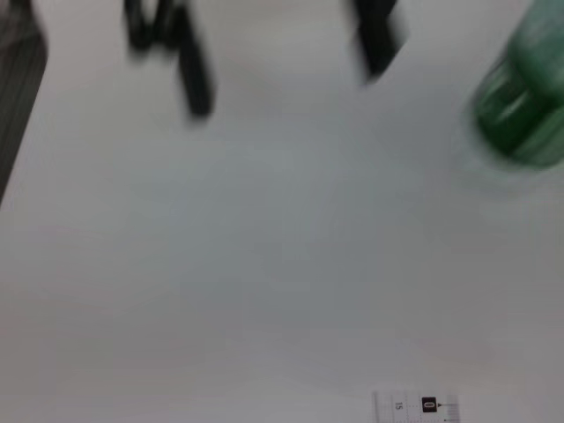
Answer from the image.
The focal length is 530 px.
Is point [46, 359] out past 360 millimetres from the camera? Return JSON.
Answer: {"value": false}
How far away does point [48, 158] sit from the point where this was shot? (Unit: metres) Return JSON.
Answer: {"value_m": 0.293}
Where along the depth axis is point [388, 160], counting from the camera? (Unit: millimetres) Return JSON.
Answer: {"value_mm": 302}
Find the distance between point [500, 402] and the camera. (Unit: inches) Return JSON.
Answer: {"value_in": 10.1}
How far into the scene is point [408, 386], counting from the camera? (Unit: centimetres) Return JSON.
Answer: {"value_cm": 25.6}
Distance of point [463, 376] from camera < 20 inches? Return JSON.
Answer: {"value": true}
